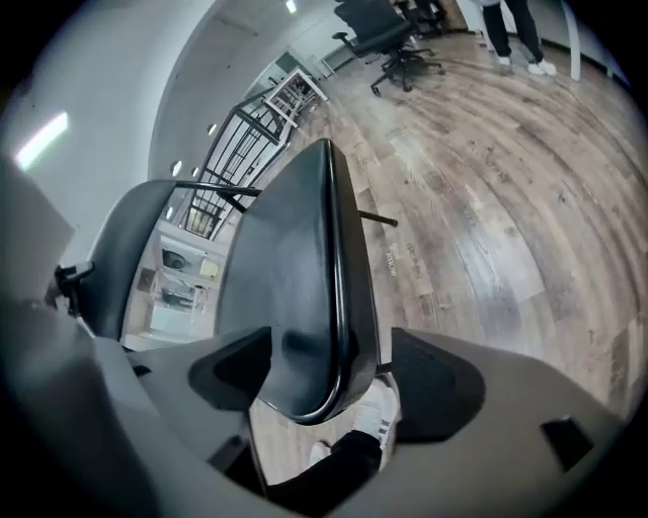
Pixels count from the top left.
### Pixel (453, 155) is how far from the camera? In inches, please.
17.1in

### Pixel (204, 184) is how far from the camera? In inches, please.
13.6in

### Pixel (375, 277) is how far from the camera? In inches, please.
20.8in

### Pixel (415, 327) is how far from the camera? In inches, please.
15.1in

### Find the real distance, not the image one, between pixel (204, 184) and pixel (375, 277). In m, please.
0.622m

